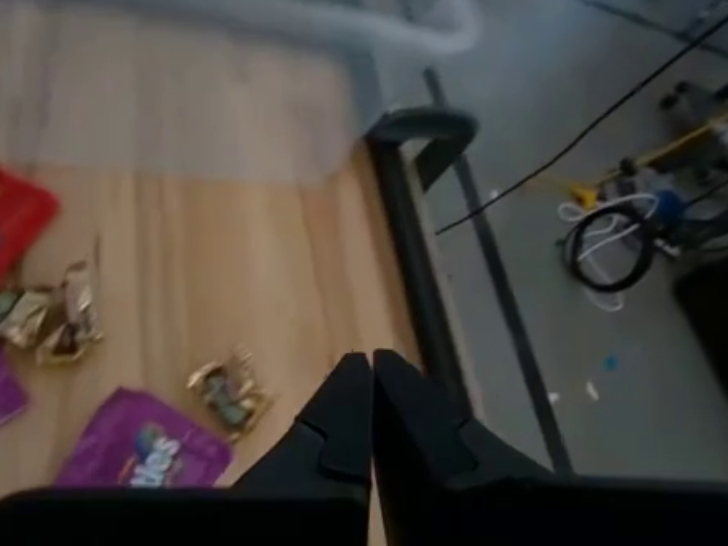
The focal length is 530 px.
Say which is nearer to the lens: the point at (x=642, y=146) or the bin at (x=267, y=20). the bin at (x=267, y=20)
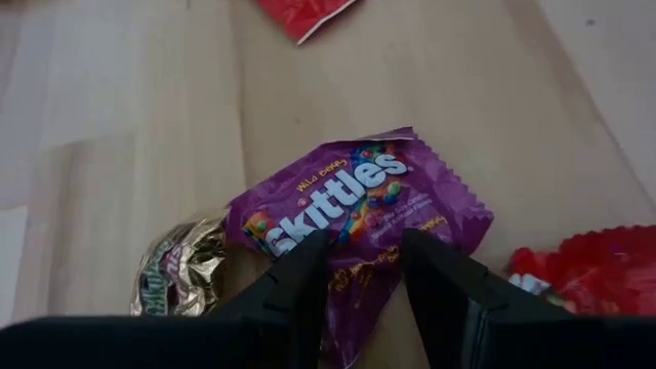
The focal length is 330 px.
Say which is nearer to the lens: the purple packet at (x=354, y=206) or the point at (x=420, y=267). the point at (x=420, y=267)
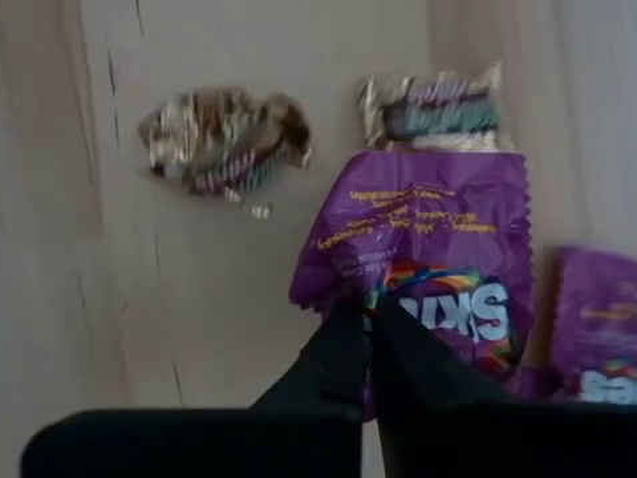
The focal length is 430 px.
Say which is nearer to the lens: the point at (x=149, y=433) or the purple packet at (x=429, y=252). the point at (x=149, y=433)
